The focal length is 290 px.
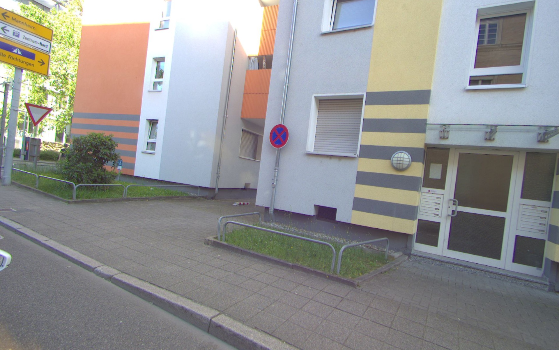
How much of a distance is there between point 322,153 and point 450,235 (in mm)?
3193

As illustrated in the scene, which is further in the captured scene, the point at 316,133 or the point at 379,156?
the point at 316,133

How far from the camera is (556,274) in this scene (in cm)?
472

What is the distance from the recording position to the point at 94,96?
15.2 m

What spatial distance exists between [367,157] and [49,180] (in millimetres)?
10750

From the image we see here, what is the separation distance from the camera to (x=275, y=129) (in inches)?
283

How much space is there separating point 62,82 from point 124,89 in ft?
82.8

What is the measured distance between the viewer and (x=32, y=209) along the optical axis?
6.92m

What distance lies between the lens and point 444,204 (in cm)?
584

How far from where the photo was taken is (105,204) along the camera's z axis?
8435mm

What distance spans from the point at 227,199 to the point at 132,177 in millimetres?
5019

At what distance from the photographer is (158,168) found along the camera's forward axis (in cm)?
1316

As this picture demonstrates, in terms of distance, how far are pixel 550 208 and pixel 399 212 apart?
246cm

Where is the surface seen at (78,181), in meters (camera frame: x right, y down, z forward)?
(-6.50, -0.05, 9.22)

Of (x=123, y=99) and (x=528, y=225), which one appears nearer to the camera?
(x=528, y=225)

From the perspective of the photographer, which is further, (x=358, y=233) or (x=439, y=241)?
(x=358, y=233)

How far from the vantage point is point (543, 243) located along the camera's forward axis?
5.09 m

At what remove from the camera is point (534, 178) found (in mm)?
5158

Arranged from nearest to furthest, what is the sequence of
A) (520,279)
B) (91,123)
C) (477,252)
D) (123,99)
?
1. (520,279)
2. (477,252)
3. (123,99)
4. (91,123)

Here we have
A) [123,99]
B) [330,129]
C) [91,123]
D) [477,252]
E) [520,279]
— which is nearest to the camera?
[520,279]

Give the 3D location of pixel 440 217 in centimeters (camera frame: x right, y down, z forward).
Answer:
(325, 68, 585)

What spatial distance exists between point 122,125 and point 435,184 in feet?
46.2

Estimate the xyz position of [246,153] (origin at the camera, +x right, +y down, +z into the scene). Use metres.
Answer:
(-1.76, -1.45, 14.63)
